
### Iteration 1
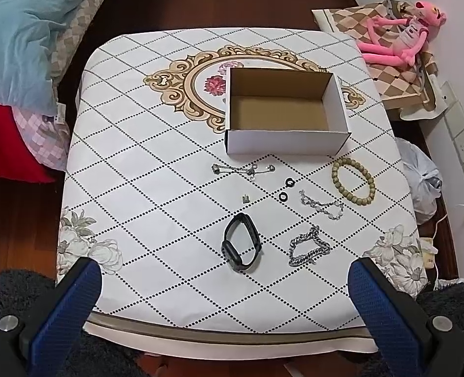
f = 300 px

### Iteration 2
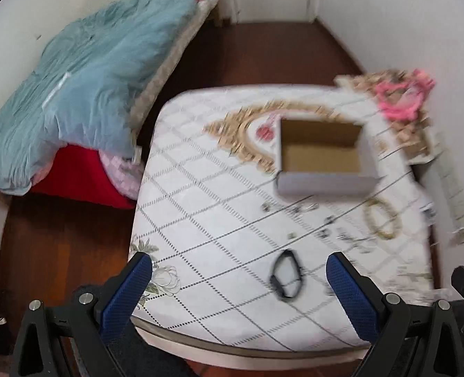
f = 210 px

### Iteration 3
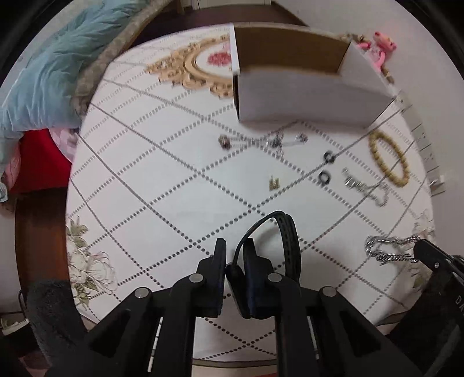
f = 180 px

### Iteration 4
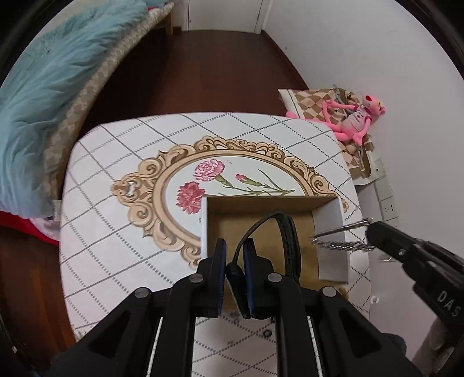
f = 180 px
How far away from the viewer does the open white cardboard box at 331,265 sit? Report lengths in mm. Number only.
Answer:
213
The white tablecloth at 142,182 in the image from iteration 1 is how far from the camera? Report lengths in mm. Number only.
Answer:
443
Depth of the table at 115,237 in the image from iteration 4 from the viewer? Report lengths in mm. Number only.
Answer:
219
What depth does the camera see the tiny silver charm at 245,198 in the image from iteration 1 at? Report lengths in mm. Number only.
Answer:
434
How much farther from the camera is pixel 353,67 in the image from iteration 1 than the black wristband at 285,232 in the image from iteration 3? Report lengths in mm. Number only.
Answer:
429
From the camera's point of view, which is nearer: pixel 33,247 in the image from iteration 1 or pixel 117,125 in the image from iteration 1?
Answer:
pixel 117,125 in the image from iteration 1
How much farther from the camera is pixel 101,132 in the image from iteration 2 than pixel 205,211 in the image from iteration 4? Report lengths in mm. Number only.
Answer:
241
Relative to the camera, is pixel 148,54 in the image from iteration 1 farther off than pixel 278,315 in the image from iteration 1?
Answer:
Yes
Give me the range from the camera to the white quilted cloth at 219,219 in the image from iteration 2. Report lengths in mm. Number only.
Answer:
360
